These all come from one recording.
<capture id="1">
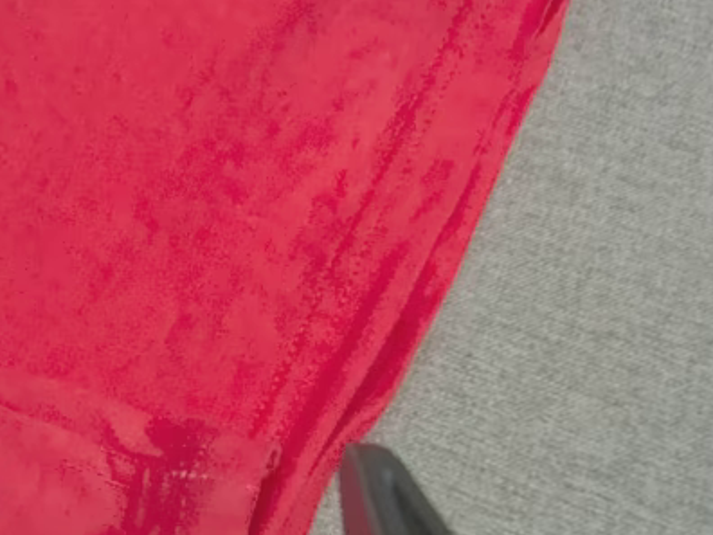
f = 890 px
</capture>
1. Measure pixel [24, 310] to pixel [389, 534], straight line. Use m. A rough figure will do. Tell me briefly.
distance from pixel [24, 310] to pixel [389, 534] is roughly 0.11 metres
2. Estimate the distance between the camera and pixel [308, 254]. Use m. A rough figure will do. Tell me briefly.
Pixel [308, 254] sits 0.19 metres from the camera.
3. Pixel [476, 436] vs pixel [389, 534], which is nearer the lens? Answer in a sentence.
Measured from the camera, the closer of pixel [476, 436] and pixel [389, 534] is pixel [389, 534].
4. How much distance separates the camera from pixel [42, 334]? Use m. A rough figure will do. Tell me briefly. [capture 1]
The camera depth at pixel [42, 334] is 0.17 metres.
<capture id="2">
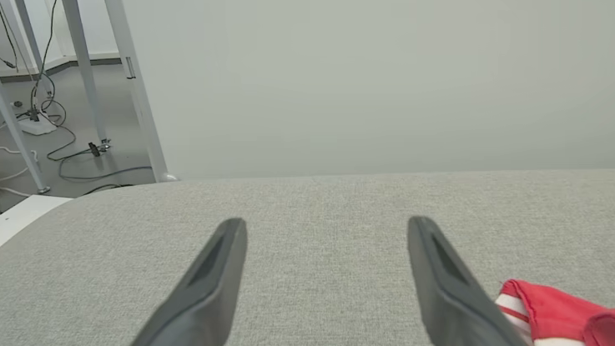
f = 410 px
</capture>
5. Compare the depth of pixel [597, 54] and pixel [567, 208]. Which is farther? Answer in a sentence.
Looking at pixel [597, 54] and pixel [567, 208], the one further back is pixel [597, 54].
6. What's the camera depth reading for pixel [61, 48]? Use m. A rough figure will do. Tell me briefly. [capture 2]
The camera sees pixel [61, 48] at a depth of 2.72 metres.
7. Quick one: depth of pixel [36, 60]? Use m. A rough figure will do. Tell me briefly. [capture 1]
The camera sees pixel [36, 60] at a depth of 0.20 metres.
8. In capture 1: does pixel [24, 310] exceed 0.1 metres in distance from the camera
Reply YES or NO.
YES
